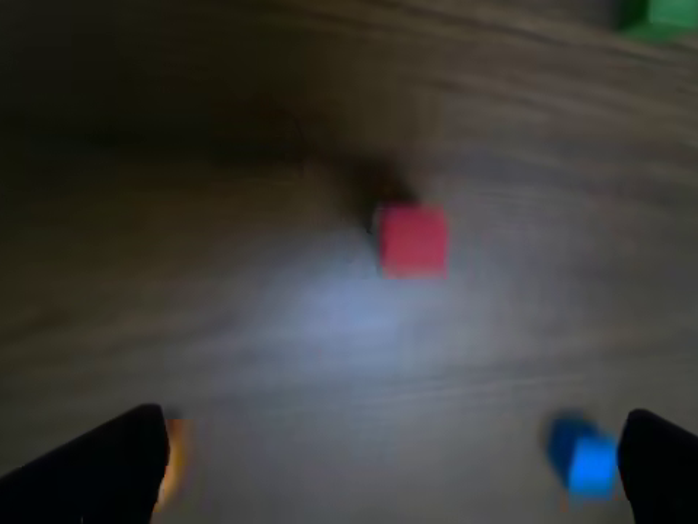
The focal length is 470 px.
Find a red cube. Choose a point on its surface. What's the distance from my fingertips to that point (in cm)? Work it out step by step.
Where the fingertips would meet: at (389, 437), depth ≈ 9.7 cm
Red cube: at (412, 224), depth ≈ 19.7 cm
Forward = object depth − fingertip depth = 19.7 − 9.7 = 10.0 cm
Right of the fingertips ≈ 1.0 cm
Down from the fingertips ≈ -5.2 cm
Total distance = √(forward² + right² + down²) = √(10.0² + 1.0² + (-5.2)²) = 11.3 cm
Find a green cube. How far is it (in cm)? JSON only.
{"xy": [660, 22], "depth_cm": 22.0}
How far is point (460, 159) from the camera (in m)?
0.24
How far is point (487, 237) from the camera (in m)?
0.25
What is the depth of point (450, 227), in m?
0.25
